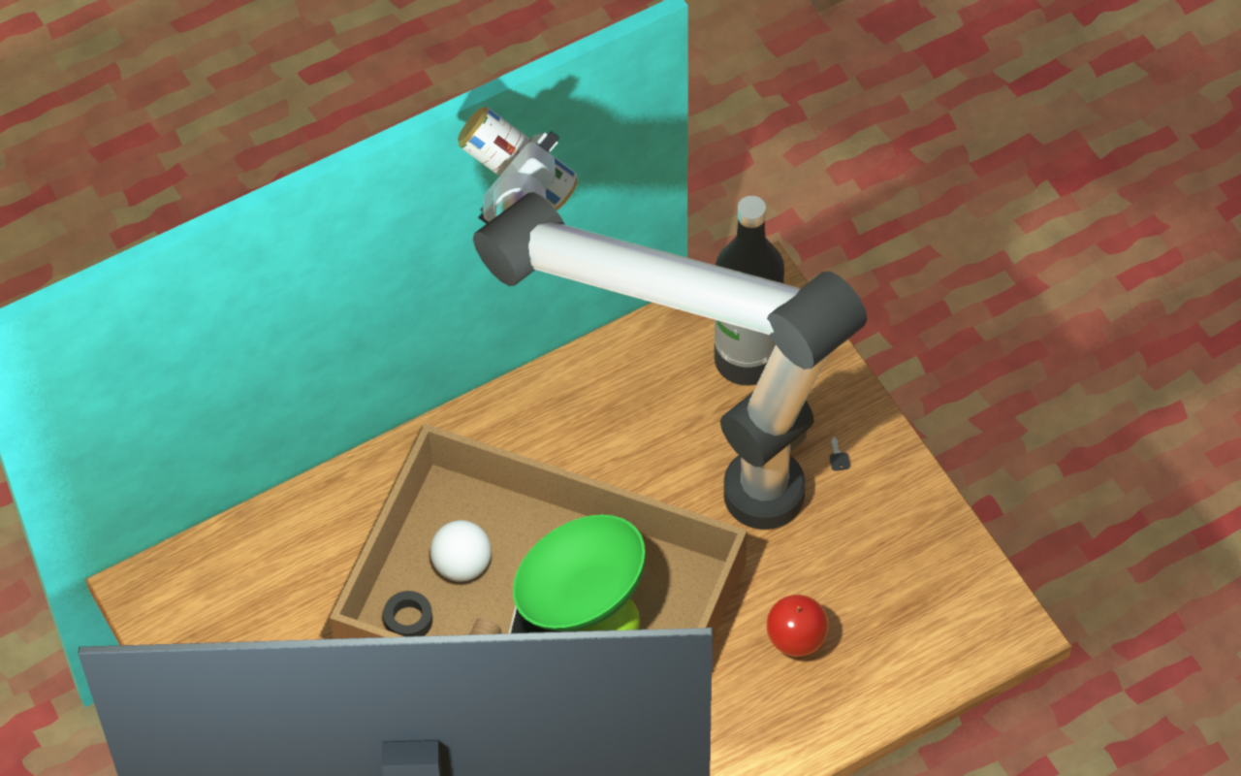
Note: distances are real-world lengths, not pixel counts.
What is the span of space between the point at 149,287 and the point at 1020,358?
1.42m

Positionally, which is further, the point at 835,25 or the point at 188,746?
the point at 835,25

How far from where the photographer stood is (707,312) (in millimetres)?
3444

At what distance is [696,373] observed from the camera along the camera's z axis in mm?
3889

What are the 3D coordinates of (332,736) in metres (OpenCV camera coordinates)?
(-0.282, 0.341, 3.330)

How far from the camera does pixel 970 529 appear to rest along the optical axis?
377.7cm

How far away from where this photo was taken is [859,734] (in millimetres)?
3646

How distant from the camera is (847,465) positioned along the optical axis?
3.82 metres

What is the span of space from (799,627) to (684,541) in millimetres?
181

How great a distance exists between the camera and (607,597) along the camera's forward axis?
364.6cm

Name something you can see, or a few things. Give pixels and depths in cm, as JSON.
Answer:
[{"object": "bowl", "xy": [580, 573], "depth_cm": 368.7}, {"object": "key", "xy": [839, 458], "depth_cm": 382.4}]

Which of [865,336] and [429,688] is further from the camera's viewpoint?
[865,336]

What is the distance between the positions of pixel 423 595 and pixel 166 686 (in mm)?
557

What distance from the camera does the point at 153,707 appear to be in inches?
128.60

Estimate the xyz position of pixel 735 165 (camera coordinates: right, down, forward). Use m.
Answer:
(0.165, -0.320, 4.902)

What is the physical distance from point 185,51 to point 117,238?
1.115 feet

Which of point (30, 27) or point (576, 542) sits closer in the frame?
point (576, 542)

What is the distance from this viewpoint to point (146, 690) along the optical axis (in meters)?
3.23
